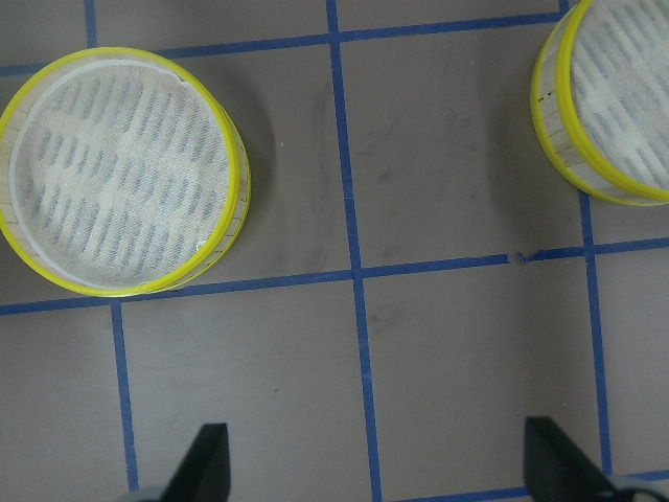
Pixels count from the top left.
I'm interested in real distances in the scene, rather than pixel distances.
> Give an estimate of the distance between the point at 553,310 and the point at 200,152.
About 38.1 cm apart.
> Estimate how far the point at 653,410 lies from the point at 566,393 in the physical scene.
approx 9.4 cm
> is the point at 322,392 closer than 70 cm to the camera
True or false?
true
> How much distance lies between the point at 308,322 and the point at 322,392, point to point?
The distance is about 7.2 cm.
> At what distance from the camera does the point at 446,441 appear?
Somewhere near 49.0 cm.
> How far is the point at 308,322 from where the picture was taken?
I'd estimate 48.6 cm.
